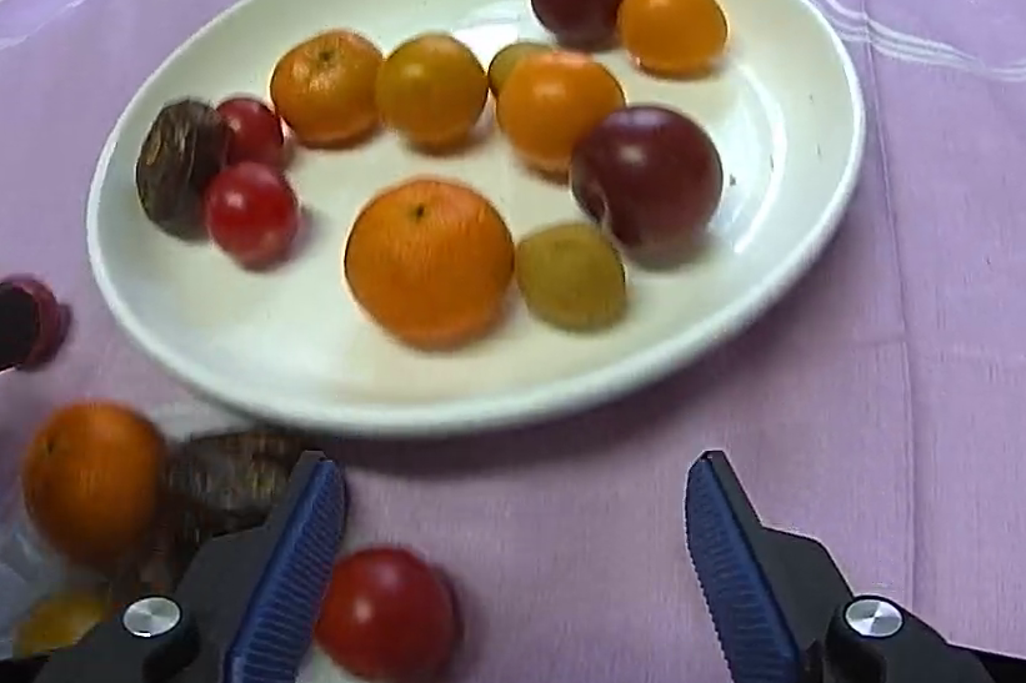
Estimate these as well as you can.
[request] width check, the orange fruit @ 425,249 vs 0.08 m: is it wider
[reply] No
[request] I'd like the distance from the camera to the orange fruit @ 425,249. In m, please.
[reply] About 0.186 m from the camera.
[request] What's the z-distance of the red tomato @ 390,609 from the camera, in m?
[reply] Around 0.141 m.
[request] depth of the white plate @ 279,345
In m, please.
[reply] 0.213 m from the camera.
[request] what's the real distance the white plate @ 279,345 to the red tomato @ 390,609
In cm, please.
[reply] roughly 9.5 cm
